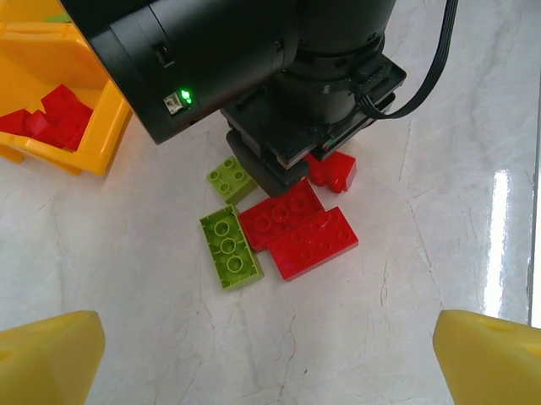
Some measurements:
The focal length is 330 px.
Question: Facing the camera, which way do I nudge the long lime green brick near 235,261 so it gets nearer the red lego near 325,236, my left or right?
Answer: left

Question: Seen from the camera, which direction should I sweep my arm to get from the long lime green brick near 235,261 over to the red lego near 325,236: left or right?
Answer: right

